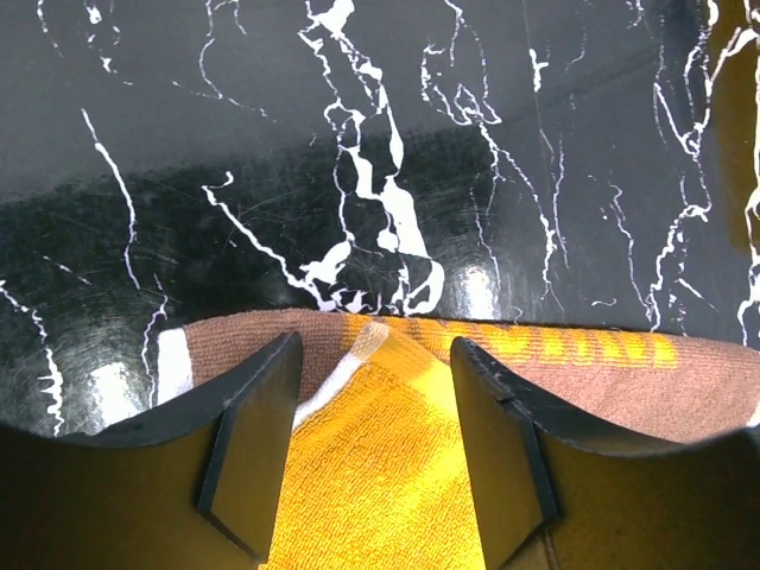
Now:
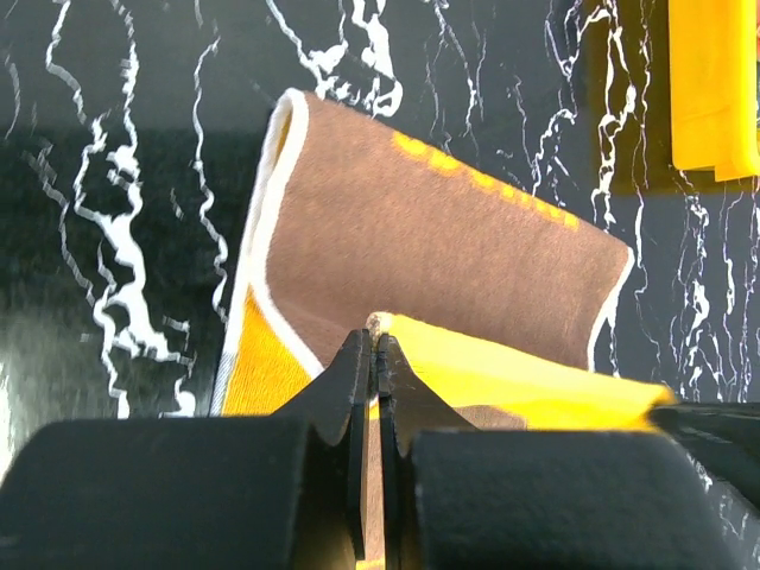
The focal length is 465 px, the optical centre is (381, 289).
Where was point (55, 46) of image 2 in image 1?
out of view
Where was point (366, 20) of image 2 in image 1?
[377, 190]
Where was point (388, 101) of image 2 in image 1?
[425, 294]
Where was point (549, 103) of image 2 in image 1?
[666, 207]
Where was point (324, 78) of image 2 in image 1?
[326, 297]
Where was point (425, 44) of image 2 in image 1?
[471, 191]
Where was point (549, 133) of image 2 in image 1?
[669, 249]
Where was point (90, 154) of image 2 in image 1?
hidden
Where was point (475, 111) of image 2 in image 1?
[556, 258]
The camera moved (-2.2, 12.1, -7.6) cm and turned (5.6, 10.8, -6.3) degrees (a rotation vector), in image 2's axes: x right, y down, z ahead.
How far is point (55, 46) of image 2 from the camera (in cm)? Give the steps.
In image 1: out of view, so can't triangulate
Depth ≈ 17.9 cm
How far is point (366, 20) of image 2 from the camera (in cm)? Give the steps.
In image 1: (377, 190)
Lens distortion: small
With the camera's turn undone = (377, 190) rotated by (-5.6, -10.8, 6.3) degrees = (298, 231)
Parallax in y = 231 − 20 = 211 px
Pixels from centre = 231 − 289 = -58 px
Depth = (focal length × move down − pixels from centre × move ahead) / parallax = (465 × 12.1 − (-58) × (-7.6)) / 211 = (5626.5 − 440.8) / 211 = 5185.7 / 211 = 24.6 cm
